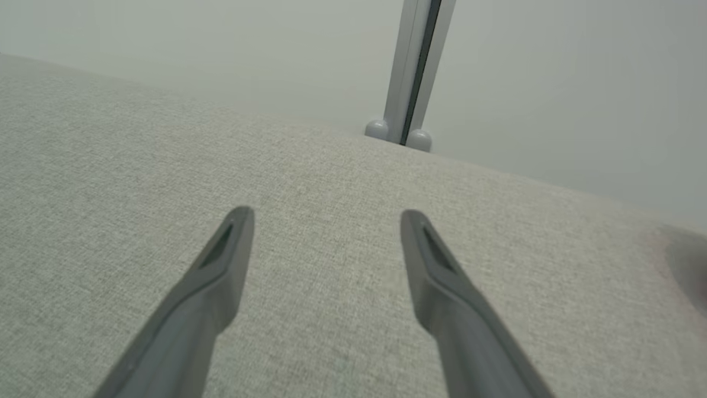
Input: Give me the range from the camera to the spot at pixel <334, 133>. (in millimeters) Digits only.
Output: 326
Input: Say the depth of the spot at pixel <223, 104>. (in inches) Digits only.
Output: 14.1
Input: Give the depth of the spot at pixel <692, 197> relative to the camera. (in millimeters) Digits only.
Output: 519
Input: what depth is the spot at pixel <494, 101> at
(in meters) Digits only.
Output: 0.533
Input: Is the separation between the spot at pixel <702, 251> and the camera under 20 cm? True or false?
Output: false
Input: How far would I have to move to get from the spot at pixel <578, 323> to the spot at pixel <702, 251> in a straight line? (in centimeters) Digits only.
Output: 14.2
